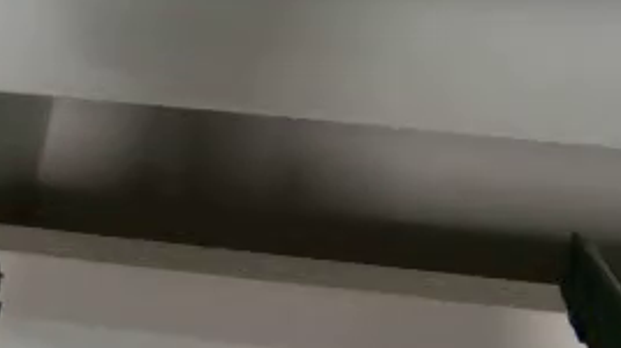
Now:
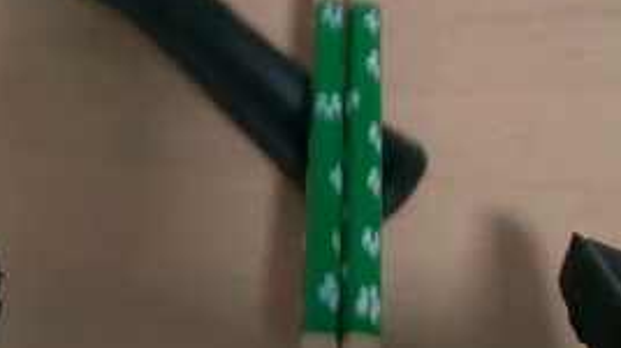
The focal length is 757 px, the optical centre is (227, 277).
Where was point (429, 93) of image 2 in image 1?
out of view
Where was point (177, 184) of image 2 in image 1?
out of view
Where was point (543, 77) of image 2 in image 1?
out of view
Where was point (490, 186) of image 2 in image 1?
out of view
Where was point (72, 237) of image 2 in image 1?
out of view
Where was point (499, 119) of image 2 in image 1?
out of view
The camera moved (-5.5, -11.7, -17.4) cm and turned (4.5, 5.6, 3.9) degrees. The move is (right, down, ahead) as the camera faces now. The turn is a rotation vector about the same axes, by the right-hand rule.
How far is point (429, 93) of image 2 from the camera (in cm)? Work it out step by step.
Match in image 1: out of view, so can't triangulate
Estimated depth ~ 19.7 cm
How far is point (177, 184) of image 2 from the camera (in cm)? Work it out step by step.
Match in image 1: out of view, so can't triangulate
Estimated depth ~ 18.4 cm
